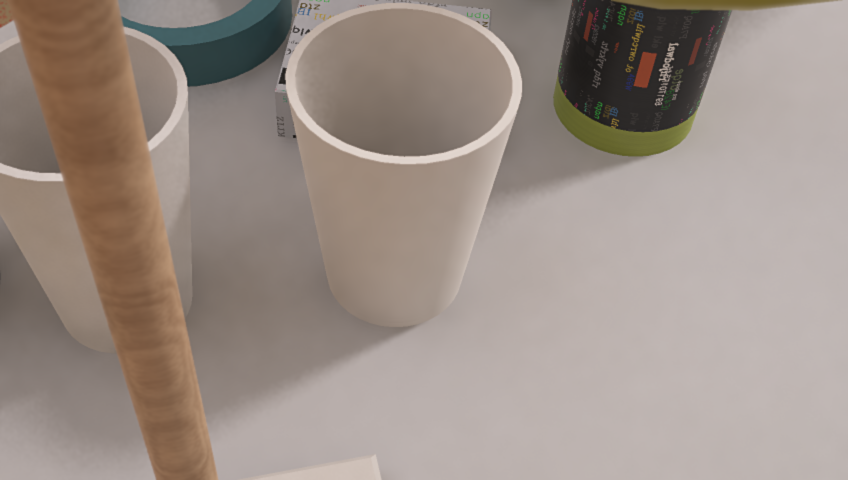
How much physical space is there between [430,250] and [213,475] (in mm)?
126

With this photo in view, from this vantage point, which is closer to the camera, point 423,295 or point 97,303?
point 97,303

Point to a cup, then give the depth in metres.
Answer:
[403,109], 0.389 metres

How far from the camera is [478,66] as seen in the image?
1.188 ft

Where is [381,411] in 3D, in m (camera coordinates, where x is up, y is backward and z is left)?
(-0.061, -0.377, 0.015)

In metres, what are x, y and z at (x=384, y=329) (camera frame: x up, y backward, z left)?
(-0.033, -0.399, 0.015)

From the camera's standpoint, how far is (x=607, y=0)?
410mm

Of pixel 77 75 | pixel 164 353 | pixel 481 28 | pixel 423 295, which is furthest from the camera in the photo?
pixel 423 295

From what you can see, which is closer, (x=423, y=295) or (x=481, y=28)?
(x=481, y=28)

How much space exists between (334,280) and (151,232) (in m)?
0.212

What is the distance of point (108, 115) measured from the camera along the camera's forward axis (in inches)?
6.22

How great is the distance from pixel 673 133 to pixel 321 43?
177 mm

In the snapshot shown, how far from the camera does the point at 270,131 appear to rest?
461 mm

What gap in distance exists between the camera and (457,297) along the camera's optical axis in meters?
0.410

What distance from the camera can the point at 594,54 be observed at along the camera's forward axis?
1.416 feet

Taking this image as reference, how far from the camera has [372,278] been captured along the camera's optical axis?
372 millimetres

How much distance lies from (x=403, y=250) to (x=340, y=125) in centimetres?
5.7

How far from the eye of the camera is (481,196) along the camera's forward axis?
0.351 meters
